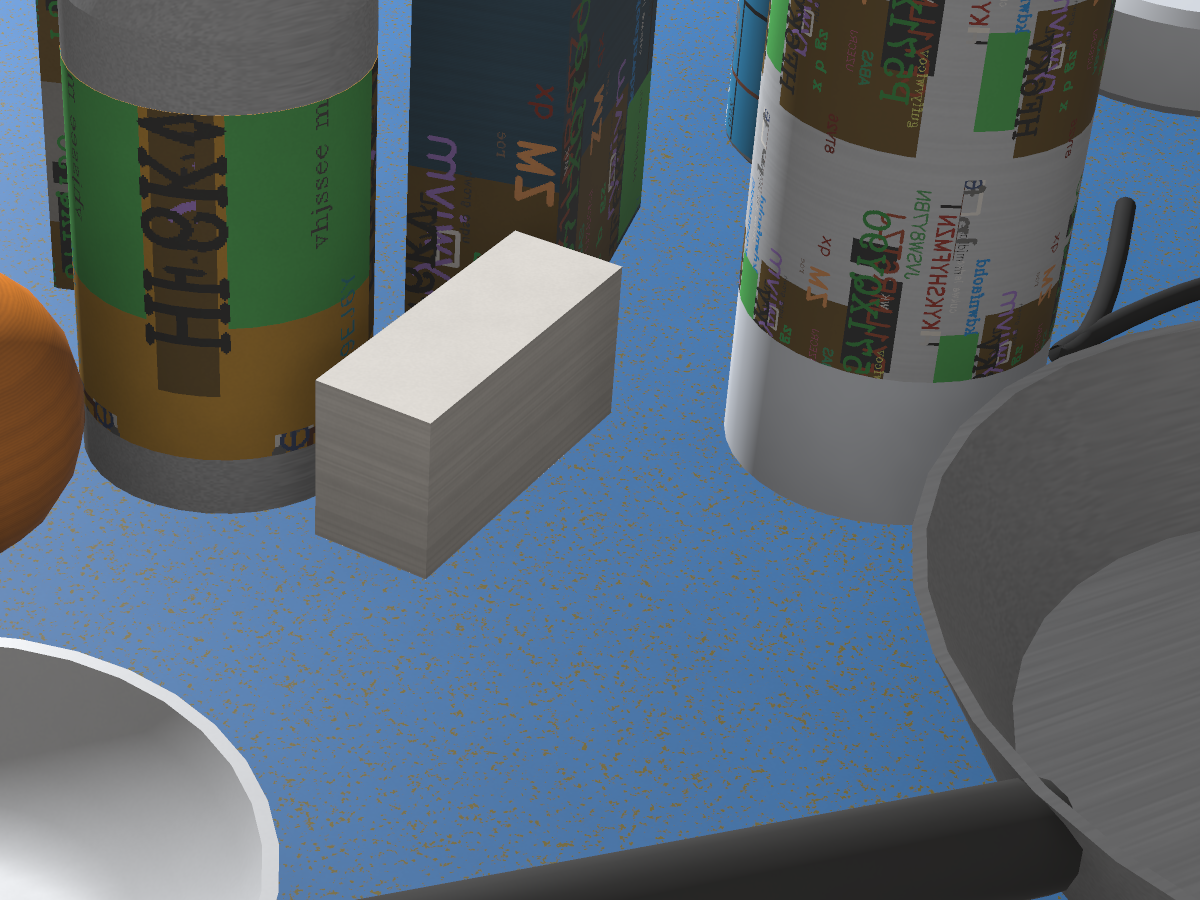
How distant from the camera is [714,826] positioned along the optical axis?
505mm

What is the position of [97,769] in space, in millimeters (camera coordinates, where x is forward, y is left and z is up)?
(485, 97, -62)

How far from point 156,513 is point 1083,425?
0.704 ft

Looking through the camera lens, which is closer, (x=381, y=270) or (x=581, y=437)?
(x=581, y=437)

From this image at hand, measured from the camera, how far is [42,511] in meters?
0.545

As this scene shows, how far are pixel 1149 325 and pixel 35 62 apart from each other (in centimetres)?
34.7

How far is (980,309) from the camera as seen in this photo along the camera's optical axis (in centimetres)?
56.7

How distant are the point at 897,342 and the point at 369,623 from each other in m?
0.134

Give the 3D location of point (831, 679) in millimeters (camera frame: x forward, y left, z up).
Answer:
(546, -50, -50)

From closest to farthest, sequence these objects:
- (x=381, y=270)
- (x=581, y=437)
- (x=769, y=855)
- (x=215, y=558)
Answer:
(x=769, y=855)
(x=215, y=558)
(x=581, y=437)
(x=381, y=270)

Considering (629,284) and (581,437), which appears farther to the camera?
(629,284)

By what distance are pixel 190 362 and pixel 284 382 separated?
0.022 meters

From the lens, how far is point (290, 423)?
0.575 m

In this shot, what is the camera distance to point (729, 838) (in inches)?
16.49

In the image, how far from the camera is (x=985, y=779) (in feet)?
1.712

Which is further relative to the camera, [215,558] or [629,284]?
[629,284]

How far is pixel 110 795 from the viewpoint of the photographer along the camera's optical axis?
48.2 cm

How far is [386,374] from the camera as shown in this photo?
22.02 inches

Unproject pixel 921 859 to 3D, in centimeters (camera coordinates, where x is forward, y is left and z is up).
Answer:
(43.1, -5.5, -7.0)

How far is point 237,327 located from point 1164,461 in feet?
0.714

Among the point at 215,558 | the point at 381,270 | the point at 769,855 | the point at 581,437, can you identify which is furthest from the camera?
the point at 381,270

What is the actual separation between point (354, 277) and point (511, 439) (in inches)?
2.06

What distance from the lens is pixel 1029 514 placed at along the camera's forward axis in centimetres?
56.3
